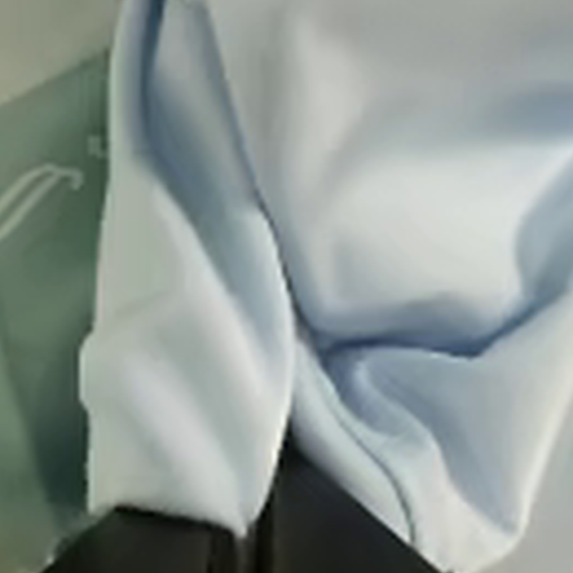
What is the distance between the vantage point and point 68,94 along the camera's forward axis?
0.595 ft

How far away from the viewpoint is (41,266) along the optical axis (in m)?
0.193

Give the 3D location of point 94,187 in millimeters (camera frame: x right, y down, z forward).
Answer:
(-35, -18, 195)

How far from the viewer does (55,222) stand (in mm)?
191

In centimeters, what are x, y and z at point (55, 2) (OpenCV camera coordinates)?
(-3.7, -4.6, 17.1)

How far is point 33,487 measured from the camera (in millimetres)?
215

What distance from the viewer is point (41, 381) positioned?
20.5cm

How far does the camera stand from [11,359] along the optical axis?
19.6 cm

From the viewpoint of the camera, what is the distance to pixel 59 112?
18.1 cm

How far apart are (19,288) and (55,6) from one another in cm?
5.1

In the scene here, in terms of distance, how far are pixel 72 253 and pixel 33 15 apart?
47mm

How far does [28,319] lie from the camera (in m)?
0.195

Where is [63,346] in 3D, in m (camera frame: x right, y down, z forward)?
(-0.044, 0.012, 0.206)

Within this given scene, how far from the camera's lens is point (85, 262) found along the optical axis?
201mm
